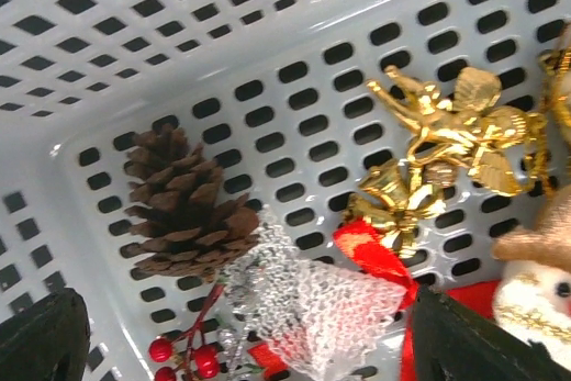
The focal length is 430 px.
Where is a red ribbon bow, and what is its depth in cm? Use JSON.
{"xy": [356, 239], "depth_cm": 14.5}
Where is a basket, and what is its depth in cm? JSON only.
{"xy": [68, 23], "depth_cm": 9.3}
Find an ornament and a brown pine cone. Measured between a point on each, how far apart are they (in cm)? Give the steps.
Ornament: pixel (469, 133), depth ~ 13.1 cm
Brown pine cone: pixel (196, 236), depth ~ 11.9 cm
Offset in the image plane ~ 8.7 cm
Depth offset = 13.1 - 11.9 = 1.2 cm
Straight-line distance = sqrt(offset in the image plane**2 + depth offset**2) = sqrt(8.7**2 + 1.2**2) = 8.8 cm
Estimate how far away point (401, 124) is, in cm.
14.1
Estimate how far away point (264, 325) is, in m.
0.152
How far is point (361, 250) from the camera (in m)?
0.145
